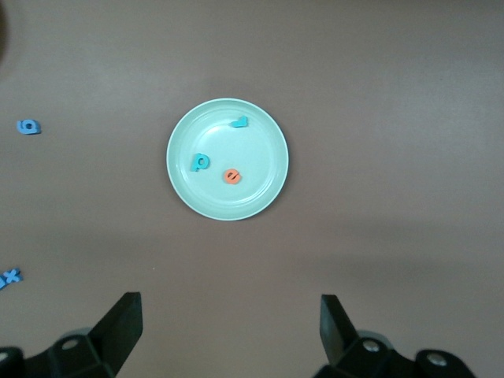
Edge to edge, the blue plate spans 19.6 centimeters.
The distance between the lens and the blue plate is 50.7 centimeters.
